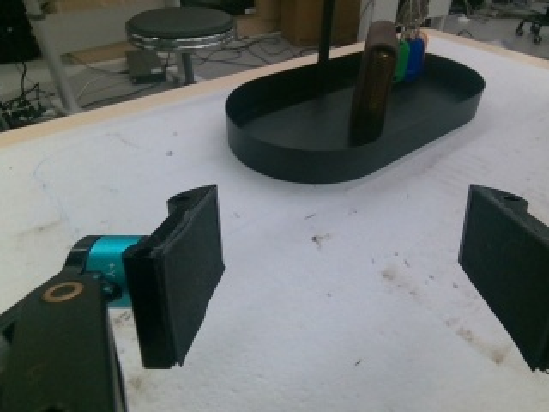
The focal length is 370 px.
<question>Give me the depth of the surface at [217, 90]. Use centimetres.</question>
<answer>42.7</answer>
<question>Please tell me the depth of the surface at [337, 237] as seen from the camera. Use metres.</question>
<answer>0.239</answer>
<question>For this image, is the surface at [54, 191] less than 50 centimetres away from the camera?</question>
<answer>yep</answer>
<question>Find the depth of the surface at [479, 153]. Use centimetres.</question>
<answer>31.7</answer>
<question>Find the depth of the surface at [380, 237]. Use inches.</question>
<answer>9.4</answer>
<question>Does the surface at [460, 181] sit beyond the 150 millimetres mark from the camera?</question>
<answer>yep</answer>
